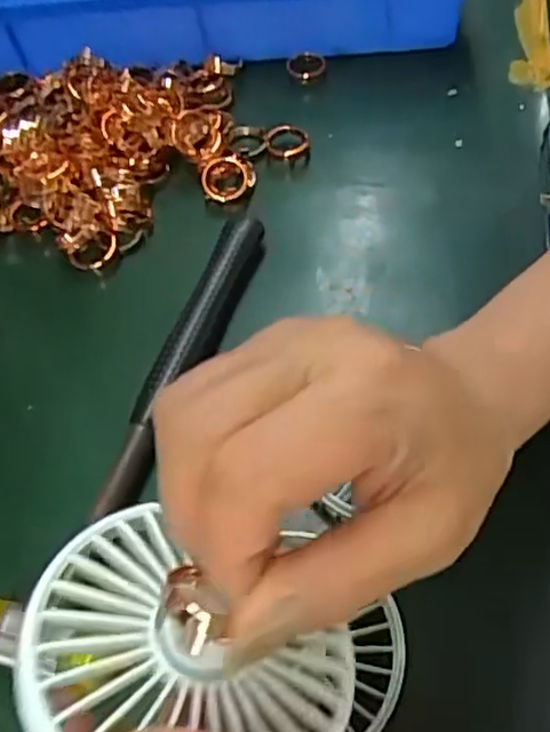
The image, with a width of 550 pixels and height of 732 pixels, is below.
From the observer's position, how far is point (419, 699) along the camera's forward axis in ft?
0.901

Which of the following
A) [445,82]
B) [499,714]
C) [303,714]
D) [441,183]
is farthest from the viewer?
[445,82]

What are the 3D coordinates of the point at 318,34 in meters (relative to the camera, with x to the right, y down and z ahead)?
(0.030, -0.222, 0.474)

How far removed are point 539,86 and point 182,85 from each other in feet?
0.770

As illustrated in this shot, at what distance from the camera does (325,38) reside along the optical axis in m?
0.478

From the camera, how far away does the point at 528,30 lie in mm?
504

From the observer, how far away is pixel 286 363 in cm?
18.3

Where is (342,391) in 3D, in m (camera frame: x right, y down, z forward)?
(0.016, 0.006, 0.170)

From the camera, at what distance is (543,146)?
1.386 ft

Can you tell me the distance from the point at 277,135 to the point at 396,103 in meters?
0.089

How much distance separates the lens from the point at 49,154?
41.8 centimetres

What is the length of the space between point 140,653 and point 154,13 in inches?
15.71

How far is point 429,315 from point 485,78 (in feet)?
0.680

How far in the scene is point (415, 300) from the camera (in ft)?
1.231

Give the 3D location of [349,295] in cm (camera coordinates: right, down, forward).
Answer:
(4.0, -3.8, 38.2)

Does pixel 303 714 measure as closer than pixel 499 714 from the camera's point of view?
Yes

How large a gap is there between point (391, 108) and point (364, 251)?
13.1 cm

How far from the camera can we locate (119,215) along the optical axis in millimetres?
408

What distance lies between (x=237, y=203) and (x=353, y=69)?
15.6 cm

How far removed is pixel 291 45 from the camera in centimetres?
48.2

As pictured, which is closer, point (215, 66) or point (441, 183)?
point (441, 183)

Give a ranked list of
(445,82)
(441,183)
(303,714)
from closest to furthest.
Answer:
(303,714)
(441,183)
(445,82)

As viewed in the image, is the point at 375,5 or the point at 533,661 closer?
the point at 533,661
